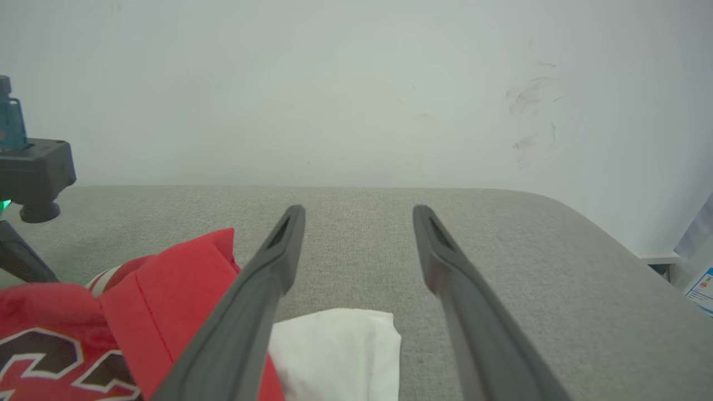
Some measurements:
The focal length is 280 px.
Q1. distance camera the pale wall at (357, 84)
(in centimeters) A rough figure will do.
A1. 50 cm

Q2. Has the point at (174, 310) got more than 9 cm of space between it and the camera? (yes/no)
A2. yes

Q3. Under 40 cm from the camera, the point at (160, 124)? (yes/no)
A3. no

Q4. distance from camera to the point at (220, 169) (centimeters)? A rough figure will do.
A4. 58 cm

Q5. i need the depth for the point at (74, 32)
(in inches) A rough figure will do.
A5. 18 in

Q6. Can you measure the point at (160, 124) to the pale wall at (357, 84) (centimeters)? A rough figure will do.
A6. 40 cm

